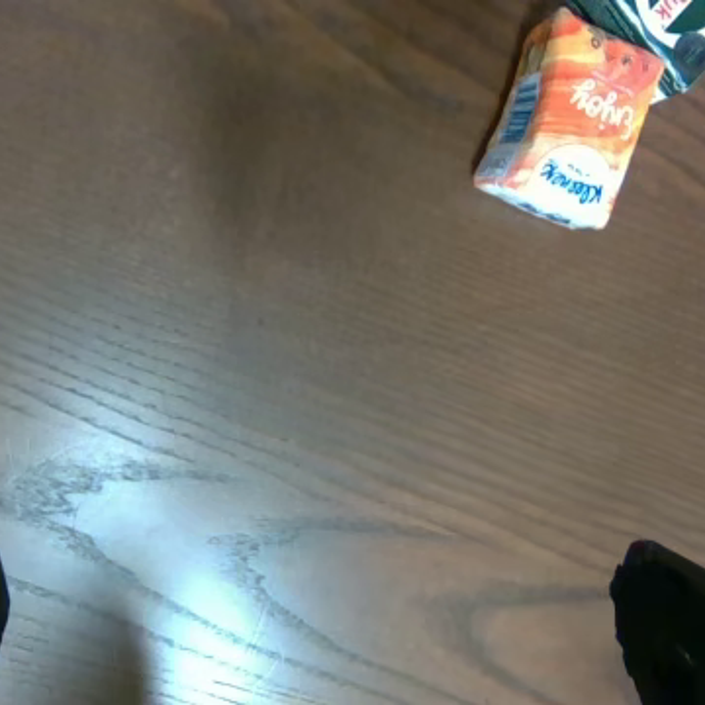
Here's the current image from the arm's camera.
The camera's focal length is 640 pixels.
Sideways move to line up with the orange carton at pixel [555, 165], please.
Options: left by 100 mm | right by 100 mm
right by 100 mm
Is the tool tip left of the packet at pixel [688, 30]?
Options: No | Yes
Yes
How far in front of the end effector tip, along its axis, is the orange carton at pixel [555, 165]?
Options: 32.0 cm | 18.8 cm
18.8 cm
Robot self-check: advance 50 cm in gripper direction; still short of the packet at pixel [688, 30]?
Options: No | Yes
No
